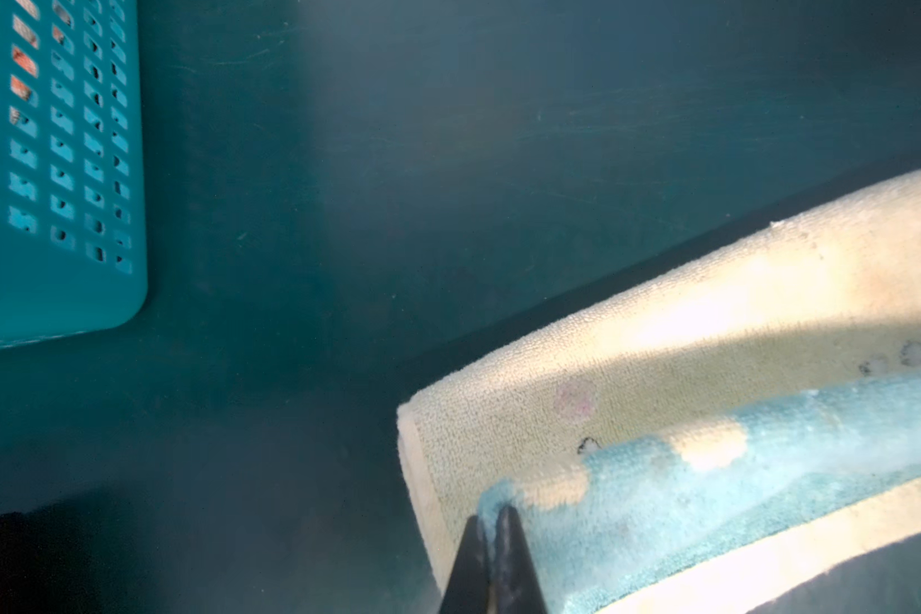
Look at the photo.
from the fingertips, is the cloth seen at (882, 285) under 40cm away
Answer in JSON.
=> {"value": true}
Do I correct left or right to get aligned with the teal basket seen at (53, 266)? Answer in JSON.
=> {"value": "left"}
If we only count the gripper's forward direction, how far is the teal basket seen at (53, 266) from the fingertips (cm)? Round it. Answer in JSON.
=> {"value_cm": 6}
